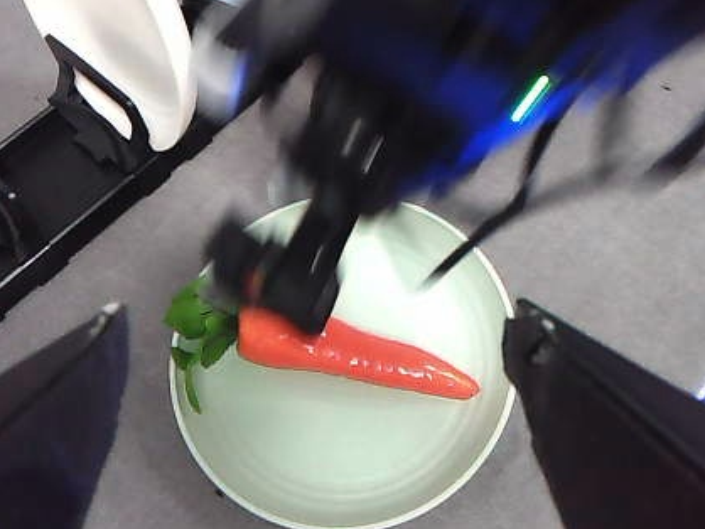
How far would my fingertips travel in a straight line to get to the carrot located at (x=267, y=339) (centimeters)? roughly 30.9 centimeters
